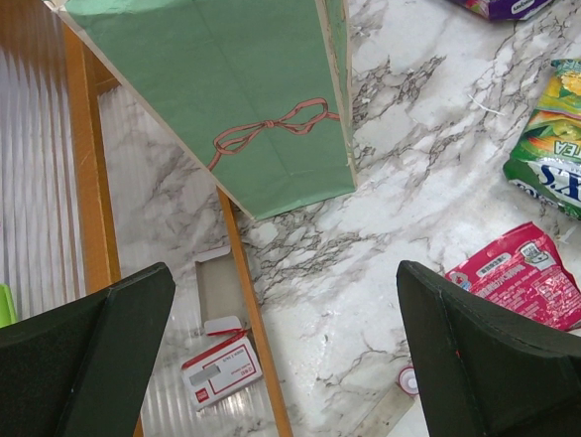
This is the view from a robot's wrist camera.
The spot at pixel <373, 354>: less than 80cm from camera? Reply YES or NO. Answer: YES.
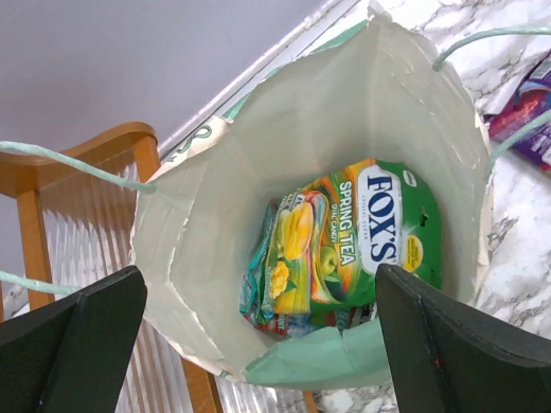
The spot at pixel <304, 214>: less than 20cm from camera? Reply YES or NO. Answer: NO.
